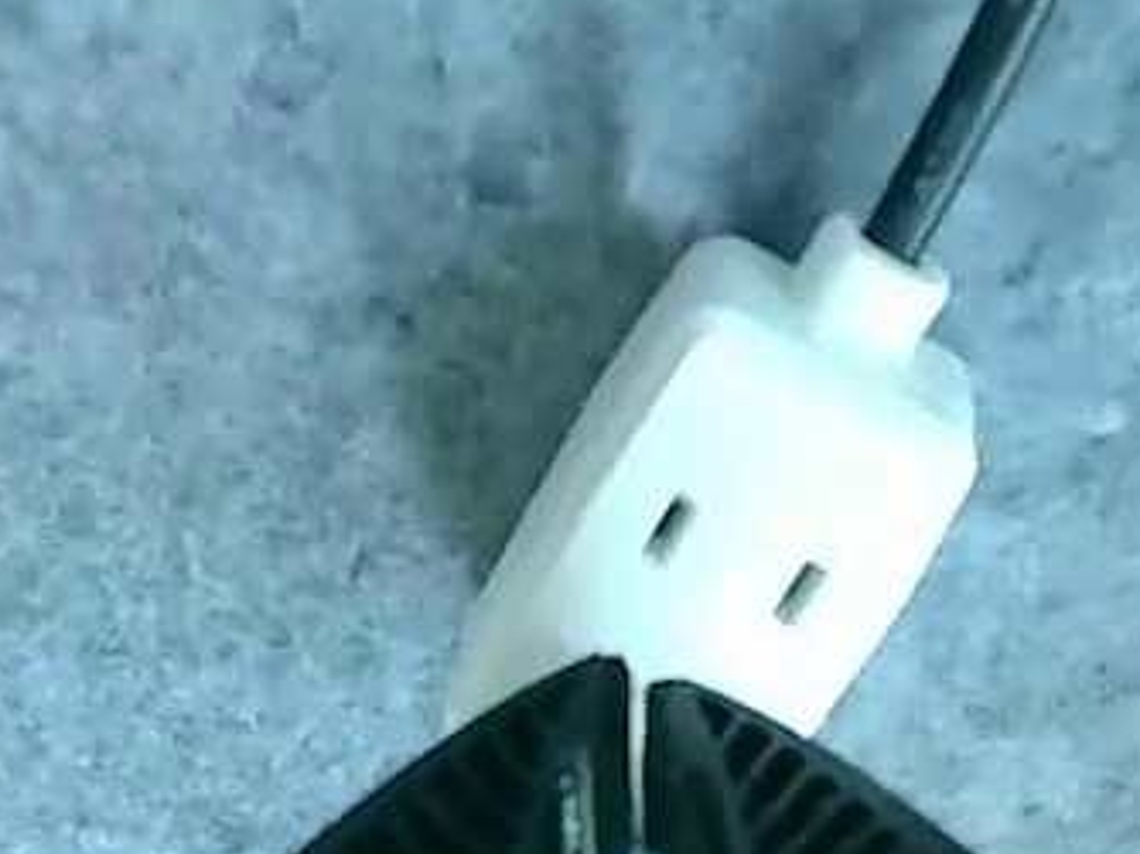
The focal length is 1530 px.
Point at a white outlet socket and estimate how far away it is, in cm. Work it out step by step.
Position in the image: (725, 483)
Endpoints: (571, 425), (896, 614)
Span in pixels = √((896 - 571)² + (614 - 425)²) = 376 px
Real span ≈ 3.2 cm
Distance from the camera = focal length × real span / span in pixels = 1530 × 3.2 / 376 = 13.0 cm
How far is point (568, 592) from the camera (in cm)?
13.0
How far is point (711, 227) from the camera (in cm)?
13.5
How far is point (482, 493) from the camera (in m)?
0.15
